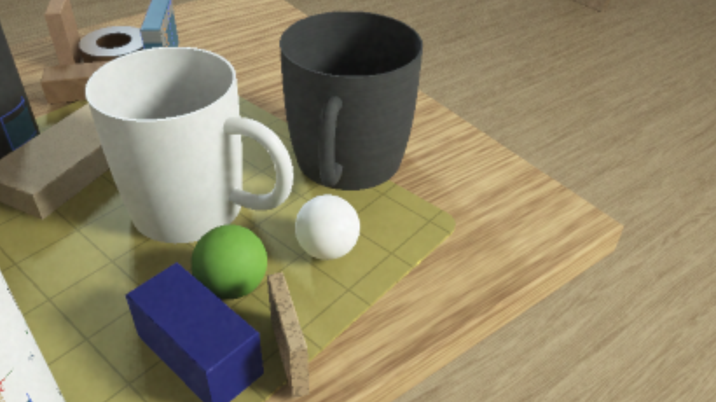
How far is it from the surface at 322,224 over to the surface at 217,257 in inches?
2.5
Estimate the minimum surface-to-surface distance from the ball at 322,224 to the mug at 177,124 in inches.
0.4
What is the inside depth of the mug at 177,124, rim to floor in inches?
3.6
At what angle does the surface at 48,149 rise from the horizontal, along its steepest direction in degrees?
0
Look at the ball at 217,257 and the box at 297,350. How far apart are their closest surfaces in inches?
0.6
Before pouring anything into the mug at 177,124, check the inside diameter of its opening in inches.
3.2
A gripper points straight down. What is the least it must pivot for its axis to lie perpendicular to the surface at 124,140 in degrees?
89
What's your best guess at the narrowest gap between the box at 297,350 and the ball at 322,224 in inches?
1.5
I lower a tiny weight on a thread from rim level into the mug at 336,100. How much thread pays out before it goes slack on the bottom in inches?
3.6
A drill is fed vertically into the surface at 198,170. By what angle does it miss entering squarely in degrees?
88
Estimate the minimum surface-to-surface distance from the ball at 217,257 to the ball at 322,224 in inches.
0.9
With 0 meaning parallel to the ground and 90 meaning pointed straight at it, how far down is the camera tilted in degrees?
41
